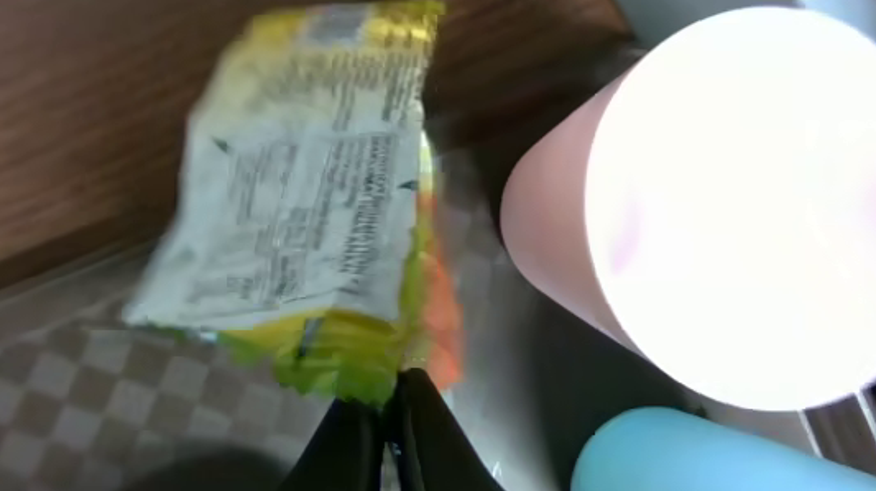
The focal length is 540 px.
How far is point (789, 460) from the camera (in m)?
0.124
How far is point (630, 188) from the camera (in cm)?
9.9
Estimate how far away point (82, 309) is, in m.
0.165
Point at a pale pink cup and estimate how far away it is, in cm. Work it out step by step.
Position in the image: (730, 206)
Edge pixels: (705, 20), (705, 398)
Span in pixels = 398 − 20 = 378 px
True span ≈ 7.1 cm
Depth = focal length × true span ÷ span in pixels = 540 × 7.1 ÷ 378 = 10.1 cm
